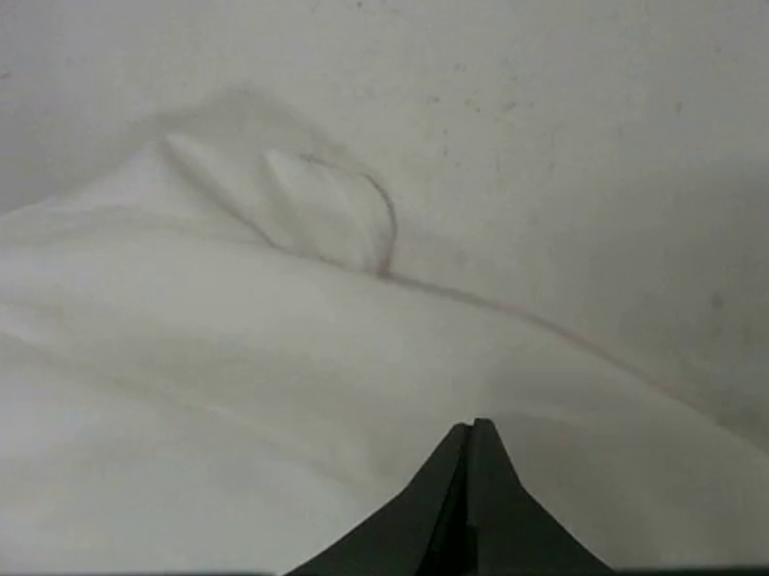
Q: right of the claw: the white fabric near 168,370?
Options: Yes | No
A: No
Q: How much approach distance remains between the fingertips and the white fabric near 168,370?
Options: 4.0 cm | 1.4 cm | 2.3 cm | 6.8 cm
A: 4.0 cm
